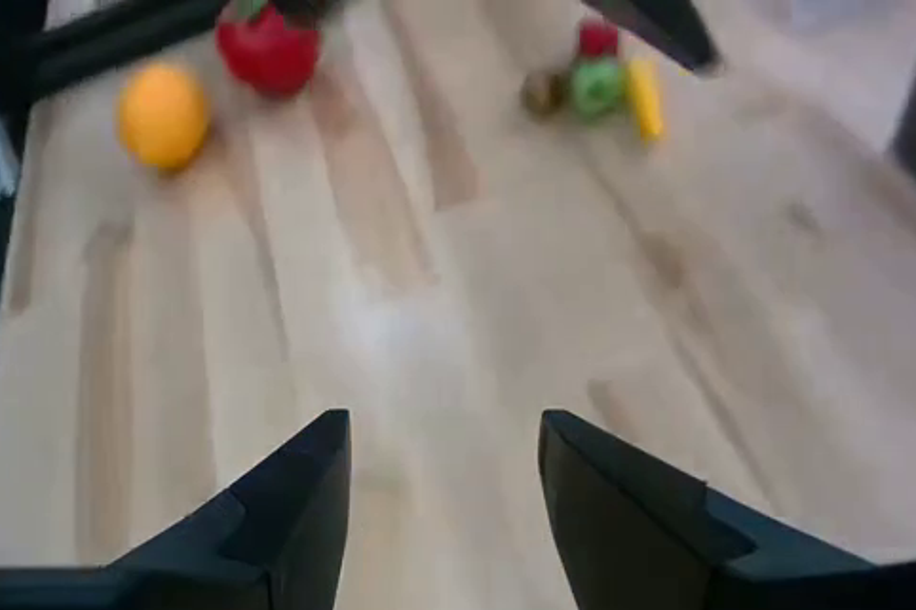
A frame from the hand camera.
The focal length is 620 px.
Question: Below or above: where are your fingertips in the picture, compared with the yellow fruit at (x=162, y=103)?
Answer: The fingertips appear below the yellow fruit at (x=162, y=103) in the picture.

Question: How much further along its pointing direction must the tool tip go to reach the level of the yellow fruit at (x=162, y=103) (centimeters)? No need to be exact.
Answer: Roughly 32 cm ahead of the tips.

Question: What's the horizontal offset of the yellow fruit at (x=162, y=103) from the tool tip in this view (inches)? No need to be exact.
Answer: Maybe 6 in left.

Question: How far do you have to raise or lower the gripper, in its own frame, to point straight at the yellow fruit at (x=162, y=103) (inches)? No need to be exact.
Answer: You'd move 2 in up.

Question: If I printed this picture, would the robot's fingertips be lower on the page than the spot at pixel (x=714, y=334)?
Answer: Yes.

